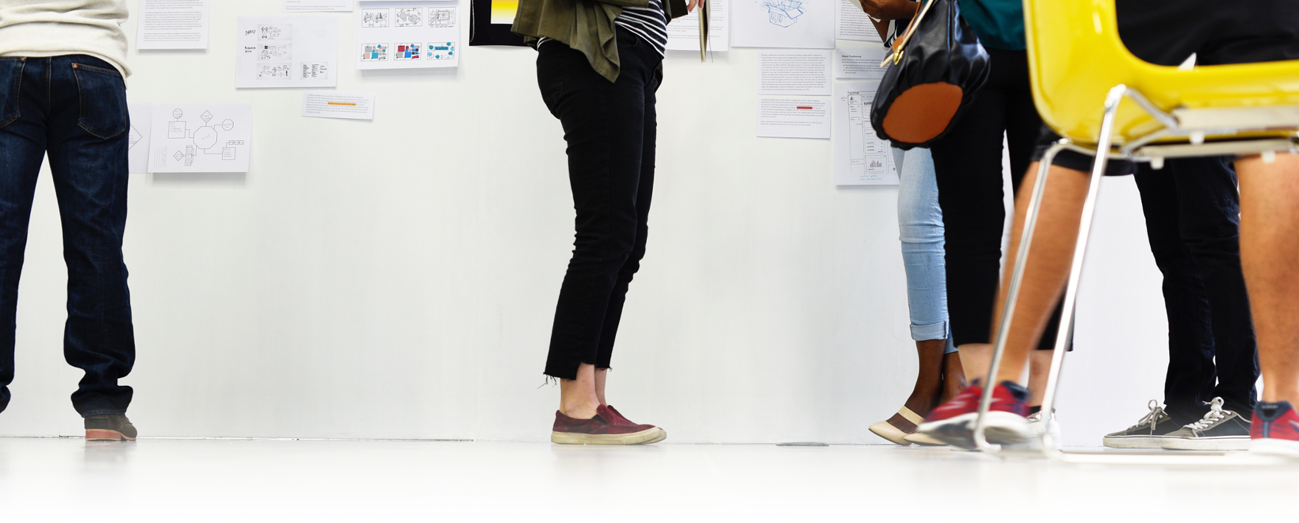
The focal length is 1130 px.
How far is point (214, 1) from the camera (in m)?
3.121
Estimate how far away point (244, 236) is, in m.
3.083
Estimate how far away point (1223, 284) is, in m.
2.268
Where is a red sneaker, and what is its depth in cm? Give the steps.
Position in the image: (603, 429)
Endpoints: (553, 428), (666, 433)
Size in pixels = √((666 − 553)² + (433 − 428)²) = 113 px
True size ≈ 22.8 cm
Depth = focal length × true size / size in pixels = 1130 × 22.8 / 113 = 228.0 cm
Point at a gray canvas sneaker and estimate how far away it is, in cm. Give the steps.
Position in the image: (1212, 432)
Endpoints: (1160, 441), (1248, 424)
Size in pixels = √((1248 − 1160)² + (441 − 424)²) = 90 px
True size ≈ 18.0 cm
Depth = focal length × true size / size in pixels = 1130 × 18.0 / 90 = 226.0 cm
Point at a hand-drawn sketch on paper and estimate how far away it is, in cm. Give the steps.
Position in the image: (201, 138)
Endpoints: (151, 145), (251, 134)
Size in pixels = √((251 − 151)² + (145 − 134)²) = 101 px
True size ≈ 27.6 cm
Depth = focal length × true size / size in pixels = 1130 × 27.6 / 101 = 308.8 cm
